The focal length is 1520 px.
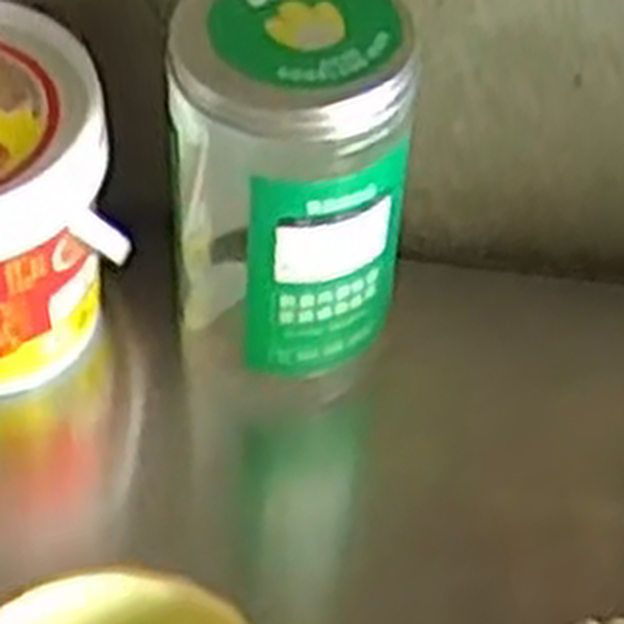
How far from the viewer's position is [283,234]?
62.5 cm

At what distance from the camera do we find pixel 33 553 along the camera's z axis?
778 millimetres

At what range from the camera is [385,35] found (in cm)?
60.3

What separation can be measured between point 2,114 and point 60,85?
0.027 meters

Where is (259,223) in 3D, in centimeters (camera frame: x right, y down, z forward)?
(-2.1, -3.5, 61.8)

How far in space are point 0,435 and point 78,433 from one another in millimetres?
40

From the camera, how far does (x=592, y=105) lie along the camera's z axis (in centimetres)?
71.4

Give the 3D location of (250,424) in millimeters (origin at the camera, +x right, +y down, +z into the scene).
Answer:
(-30, 54, 729)

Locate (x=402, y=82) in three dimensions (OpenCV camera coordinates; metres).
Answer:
(0.036, -0.089, 0.606)

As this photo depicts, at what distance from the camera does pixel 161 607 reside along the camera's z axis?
21.86 inches

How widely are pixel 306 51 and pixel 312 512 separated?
0.894 feet

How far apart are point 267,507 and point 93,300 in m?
0.141

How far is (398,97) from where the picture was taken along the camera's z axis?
2.000 ft

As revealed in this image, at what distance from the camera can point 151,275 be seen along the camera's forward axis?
0.748m

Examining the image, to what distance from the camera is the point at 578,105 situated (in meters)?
0.715

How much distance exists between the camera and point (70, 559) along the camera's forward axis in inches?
31.04
